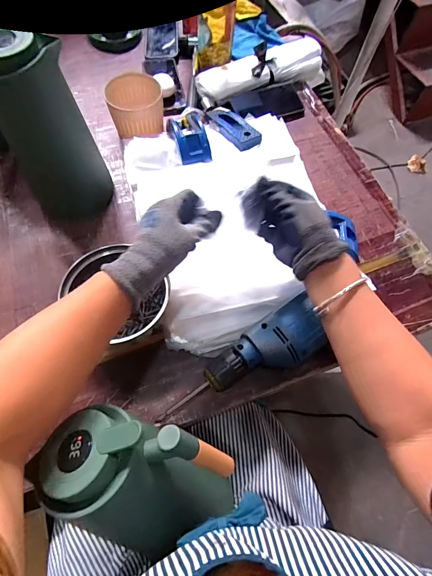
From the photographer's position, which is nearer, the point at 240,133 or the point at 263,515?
the point at 263,515

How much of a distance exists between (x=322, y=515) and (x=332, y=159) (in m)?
0.62

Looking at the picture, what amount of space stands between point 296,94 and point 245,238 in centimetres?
42.6

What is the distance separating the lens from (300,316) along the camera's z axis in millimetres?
453

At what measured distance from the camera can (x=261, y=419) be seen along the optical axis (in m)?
0.54

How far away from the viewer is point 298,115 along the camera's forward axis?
732 millimetres

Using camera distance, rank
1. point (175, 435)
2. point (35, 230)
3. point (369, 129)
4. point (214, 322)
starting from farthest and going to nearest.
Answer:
point (369, 129) → point (35, 230) → point (214, 322) → point (175, 435)

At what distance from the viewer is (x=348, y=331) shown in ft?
1.20

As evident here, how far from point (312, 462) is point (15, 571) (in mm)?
1033

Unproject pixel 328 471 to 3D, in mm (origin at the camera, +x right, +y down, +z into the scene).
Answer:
(348, 570, 1024)

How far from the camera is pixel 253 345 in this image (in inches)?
17.32

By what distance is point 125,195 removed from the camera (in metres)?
0.61

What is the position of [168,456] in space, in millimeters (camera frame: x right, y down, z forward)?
(-43, 154, 302)

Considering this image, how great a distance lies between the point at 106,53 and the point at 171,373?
79.4 centimetres

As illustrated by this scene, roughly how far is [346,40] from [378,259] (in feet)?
6.84

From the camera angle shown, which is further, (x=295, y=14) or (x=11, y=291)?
(x=295, y=14)

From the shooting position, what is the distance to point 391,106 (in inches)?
78.24

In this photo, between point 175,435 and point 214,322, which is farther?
point 214,322

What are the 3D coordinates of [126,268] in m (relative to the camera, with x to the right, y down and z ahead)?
(-0.089, -0.019, 0.329)

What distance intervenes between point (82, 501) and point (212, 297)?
290 mm

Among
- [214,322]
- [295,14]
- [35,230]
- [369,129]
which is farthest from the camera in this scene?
[369,129]

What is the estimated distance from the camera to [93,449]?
0.29 meters

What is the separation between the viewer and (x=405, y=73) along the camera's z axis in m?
1.80
